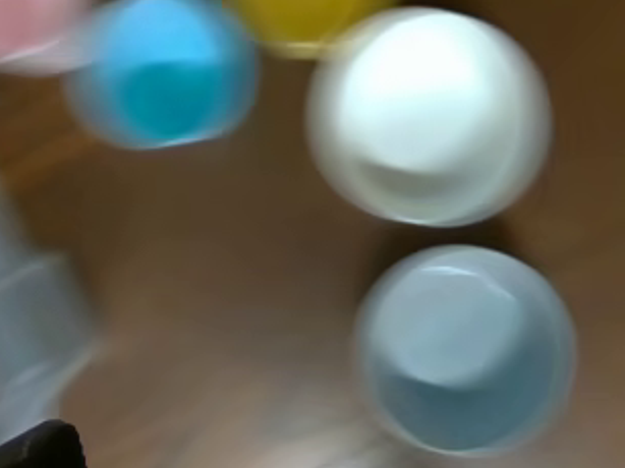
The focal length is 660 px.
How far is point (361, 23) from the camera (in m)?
0.40
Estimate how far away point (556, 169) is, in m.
0.41
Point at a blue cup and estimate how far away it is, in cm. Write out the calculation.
Pixel: (163, 90)
Edge pixels: (70, 84), (255, 53)
Size in the image = sqrt((255 - 70)^2 + (84 - 53)^2) = 188 px
True size ≈ 11.6 cm
Depth = focal length * true size / size in the image = 660 * 11.6 / 188 = 40.7 cm
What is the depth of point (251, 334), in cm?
41.7
